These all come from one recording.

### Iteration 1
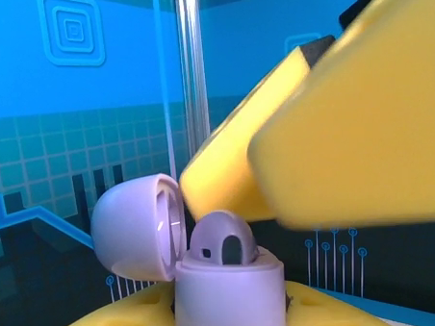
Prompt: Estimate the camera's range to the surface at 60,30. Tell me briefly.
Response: 0.612 m, roughly.

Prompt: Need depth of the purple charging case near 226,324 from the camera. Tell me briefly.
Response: Looks like 0.059 m.

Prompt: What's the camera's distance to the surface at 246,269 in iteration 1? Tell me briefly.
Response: Depth: 0.062 m.


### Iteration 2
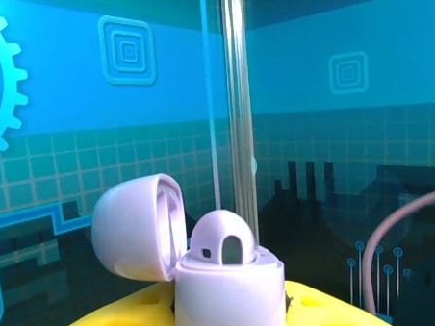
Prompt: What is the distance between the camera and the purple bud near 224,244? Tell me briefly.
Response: Looks like 0.066 m.

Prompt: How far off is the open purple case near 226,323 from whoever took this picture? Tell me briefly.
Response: Around 0.059 m.

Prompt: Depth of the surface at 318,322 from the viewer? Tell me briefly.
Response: Maybe 0.070 m.


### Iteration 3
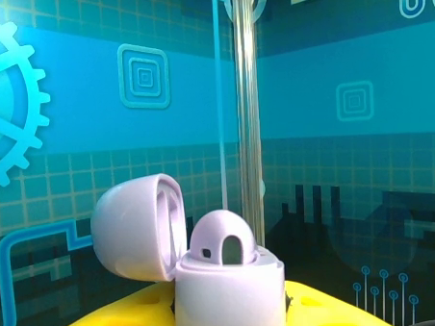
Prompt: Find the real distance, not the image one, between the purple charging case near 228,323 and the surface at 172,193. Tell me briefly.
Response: 0.032 m

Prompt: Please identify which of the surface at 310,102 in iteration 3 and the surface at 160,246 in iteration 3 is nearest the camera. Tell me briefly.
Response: The surface at 160,246 in iteration 3 is in front.

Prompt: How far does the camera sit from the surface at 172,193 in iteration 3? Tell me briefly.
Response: 0.083 m, roughly.


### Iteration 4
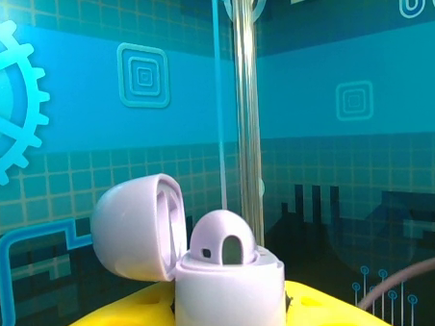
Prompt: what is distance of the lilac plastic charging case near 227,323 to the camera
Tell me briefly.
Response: 0.061 m, roughly.

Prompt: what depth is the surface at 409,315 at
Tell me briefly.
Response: Close to 0.697 m.

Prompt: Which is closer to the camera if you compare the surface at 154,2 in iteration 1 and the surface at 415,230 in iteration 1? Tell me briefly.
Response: The surface at 415,230 in iteration 1 is the nearer one.

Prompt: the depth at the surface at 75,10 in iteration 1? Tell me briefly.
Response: 0.633 m from the camera.

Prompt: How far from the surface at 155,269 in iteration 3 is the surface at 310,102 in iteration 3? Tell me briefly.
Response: Approximately 0.780 m.

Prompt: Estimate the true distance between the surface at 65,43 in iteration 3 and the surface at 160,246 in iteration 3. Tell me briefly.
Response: I get 0.618 m.

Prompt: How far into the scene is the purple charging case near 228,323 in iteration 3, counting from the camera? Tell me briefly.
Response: That's 0.060 m.

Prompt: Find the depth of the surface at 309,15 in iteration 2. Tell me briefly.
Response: 0.748 m from the camera.

